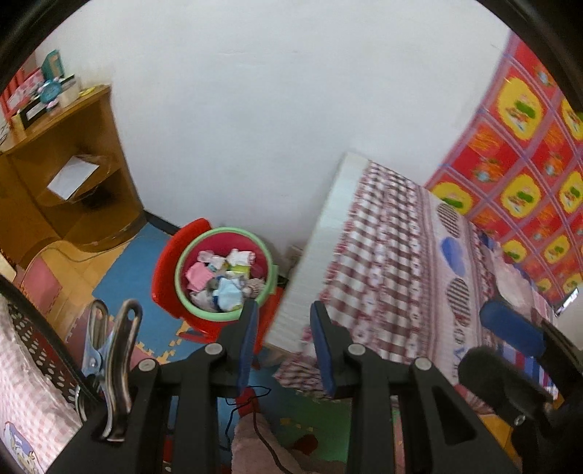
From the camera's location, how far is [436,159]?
34.1cm

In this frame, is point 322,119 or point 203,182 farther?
point 203,182

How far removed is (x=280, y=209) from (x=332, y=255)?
40.8 cm

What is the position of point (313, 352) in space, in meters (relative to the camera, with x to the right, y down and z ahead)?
(0.032, 0.102, 0.204)

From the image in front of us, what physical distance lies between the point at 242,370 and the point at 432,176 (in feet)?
1.608

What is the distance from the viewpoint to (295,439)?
0.697 metres

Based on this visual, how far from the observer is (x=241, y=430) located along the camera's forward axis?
548mm

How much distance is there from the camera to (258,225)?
0.748 m

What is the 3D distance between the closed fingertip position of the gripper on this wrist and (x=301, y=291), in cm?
11.2

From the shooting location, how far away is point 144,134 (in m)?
0.594

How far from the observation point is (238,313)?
1.517 feet

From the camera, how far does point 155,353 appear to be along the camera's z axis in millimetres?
787

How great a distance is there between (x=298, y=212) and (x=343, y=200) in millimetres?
306

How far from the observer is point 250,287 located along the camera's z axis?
22.67 inches

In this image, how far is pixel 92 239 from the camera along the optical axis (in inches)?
34.96

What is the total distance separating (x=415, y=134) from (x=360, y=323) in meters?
0.361

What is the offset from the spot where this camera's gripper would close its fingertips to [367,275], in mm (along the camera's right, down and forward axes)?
(106, -2, 130)

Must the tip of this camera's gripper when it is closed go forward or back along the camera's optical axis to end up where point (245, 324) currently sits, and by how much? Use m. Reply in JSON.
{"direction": "back", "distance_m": 0.033}

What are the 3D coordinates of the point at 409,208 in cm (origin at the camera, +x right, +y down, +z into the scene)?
(22.9, -7.4, 35.1)

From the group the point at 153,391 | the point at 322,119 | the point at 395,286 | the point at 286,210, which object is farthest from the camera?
the point at 286,210

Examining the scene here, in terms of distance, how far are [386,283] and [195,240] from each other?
48.0 centimetres

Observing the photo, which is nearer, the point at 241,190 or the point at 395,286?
the point at 395,286

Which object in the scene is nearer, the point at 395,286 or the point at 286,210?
the point at 395,286

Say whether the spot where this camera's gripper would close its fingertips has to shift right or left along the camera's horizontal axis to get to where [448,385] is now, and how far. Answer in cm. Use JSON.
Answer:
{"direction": "right", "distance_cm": 5.8}

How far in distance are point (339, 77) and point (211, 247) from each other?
52.6 centimetres

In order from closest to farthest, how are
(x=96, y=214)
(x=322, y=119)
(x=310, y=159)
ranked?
(x=322, y=119)
(x=310, y=159)
(x=96, y=214)

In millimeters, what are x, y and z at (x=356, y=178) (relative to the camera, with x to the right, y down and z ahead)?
(132, -124, 364)
